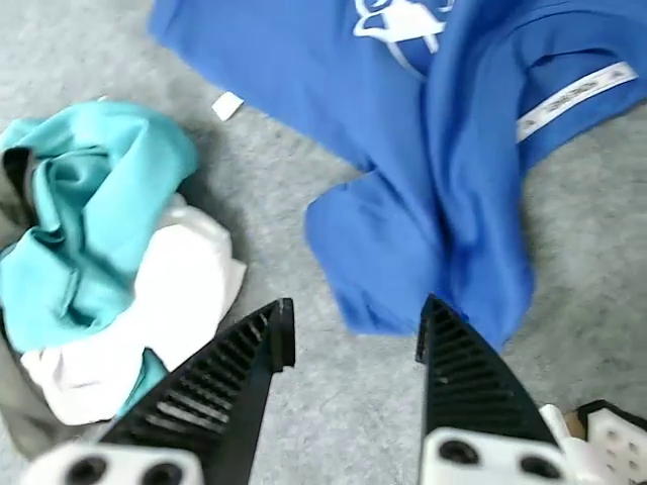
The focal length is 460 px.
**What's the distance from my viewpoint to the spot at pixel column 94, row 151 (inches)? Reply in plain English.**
From the lens, the spot at pixel column 94, row 151 is about 13.1 in away.

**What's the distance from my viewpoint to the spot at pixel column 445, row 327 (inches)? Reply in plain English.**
From the lens, the spot at pixel column 445, row 327 is about 4.6 in away.

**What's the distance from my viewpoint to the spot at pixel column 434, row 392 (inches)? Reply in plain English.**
From the lens, the spot at pixel column 434, row 392 is about 3.7 in away.

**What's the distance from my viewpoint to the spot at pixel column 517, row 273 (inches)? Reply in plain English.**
From the lens, the spot at pixel column 517, row 273 is about 9.4 in away.

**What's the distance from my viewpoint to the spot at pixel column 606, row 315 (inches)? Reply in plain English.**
From the lens, the spot at pixel column 606, row 315 is about 9.7 in away.

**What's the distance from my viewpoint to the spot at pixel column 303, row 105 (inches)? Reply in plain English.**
From the lens, the spot at pixel column 303, row 105 is about 11.8 in away.

